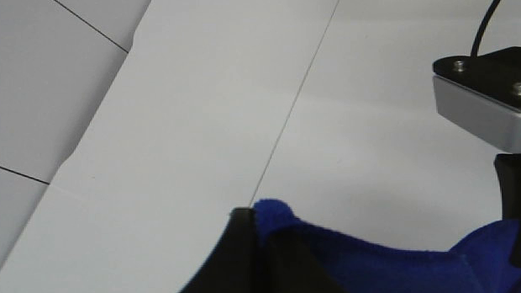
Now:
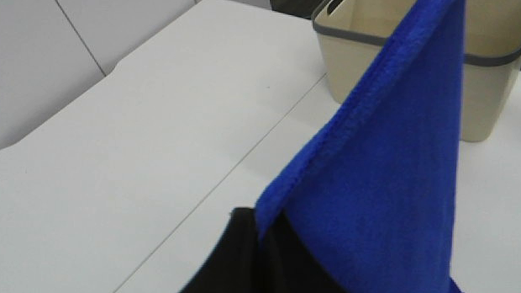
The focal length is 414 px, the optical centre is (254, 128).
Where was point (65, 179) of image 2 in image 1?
[132, 170]
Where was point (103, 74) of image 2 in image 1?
[125, 51]
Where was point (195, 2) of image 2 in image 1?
out of view
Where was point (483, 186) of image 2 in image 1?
out of view
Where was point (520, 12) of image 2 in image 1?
out of view
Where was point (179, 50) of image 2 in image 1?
out of view
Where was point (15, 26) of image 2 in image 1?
[16, 36]
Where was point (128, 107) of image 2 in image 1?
[161, 75]
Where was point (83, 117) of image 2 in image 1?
[123, 102]
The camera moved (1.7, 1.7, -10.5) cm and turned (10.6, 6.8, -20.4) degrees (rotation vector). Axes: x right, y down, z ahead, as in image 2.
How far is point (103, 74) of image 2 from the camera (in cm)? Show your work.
Match in image 1: (125, 51)
Lens distortion: small
Without the rotation = (125, 51) rotated by (-10.6, -6.8, 20.4) degrees = (97, 76)
Parallax in x = 97 - 103 = -6 px, too small to triangulate
Depth ~ 122.3 cm
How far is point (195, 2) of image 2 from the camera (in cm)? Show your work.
Match in image 1: out of view, so can't triangulate
Depth ~ 136.2 cm
